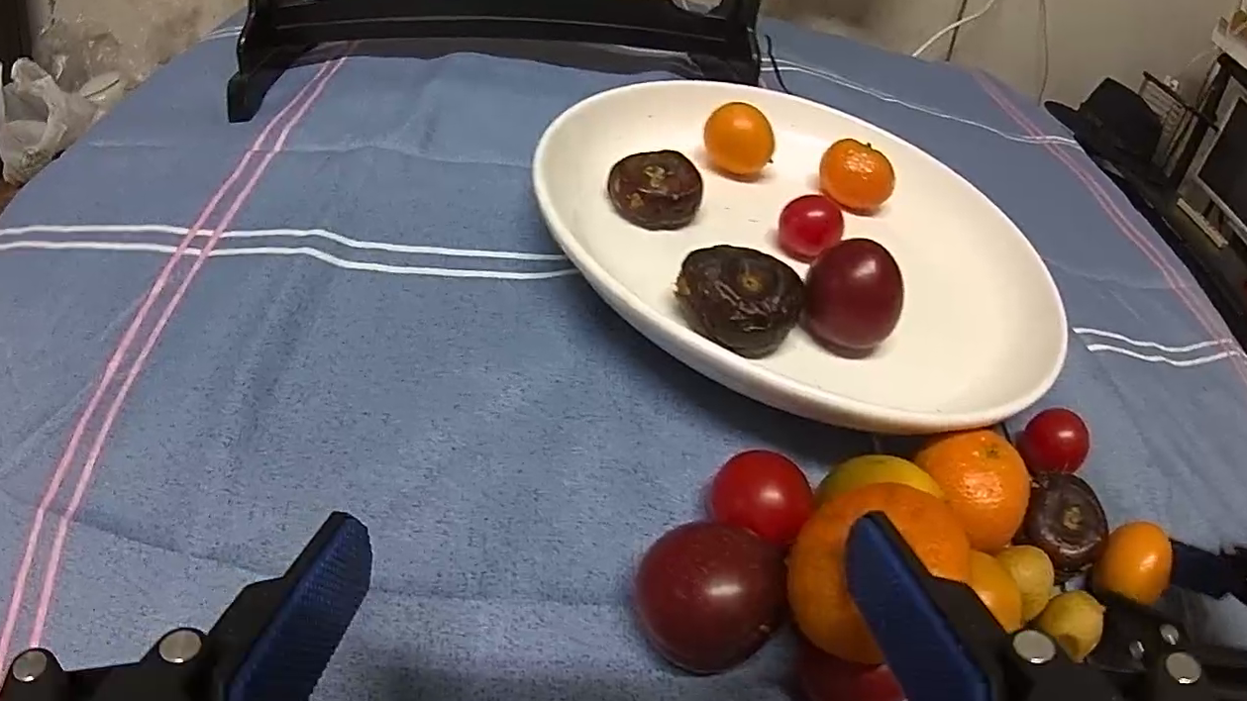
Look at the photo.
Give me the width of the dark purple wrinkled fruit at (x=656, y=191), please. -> 1.7 inches
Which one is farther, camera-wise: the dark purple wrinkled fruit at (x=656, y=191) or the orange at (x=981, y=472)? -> the dark purple wrinkled fruit
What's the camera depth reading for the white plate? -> 9.5 inches
